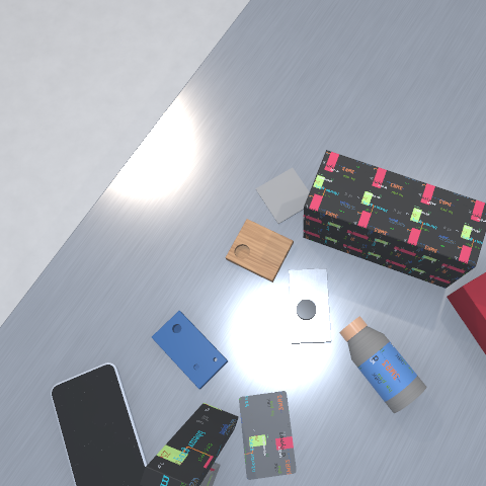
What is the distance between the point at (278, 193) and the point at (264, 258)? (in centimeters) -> About 8.8 cm
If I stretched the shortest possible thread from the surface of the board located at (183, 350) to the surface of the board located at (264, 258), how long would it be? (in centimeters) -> About 8.1 cm
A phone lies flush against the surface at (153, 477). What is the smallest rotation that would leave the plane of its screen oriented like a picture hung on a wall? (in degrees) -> About 72°
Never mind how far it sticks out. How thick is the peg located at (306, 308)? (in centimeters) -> About 2.3 cm
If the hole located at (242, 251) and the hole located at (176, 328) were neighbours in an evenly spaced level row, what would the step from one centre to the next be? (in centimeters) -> About 11.7 cm
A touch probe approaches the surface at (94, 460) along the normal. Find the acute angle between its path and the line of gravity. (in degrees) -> About 0°
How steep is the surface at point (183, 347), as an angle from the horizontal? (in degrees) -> About 0°
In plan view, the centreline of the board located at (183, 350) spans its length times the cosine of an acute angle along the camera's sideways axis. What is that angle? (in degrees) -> About 46°
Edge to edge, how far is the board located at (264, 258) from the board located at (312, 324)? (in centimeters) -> About 1.1 cm
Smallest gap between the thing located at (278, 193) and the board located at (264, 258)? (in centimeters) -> About 1.4 cm
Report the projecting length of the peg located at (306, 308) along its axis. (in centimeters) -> About 1.2 cm
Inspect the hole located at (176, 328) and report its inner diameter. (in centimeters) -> About 1.1 cm
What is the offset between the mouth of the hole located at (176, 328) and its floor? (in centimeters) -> About 0.8 cm
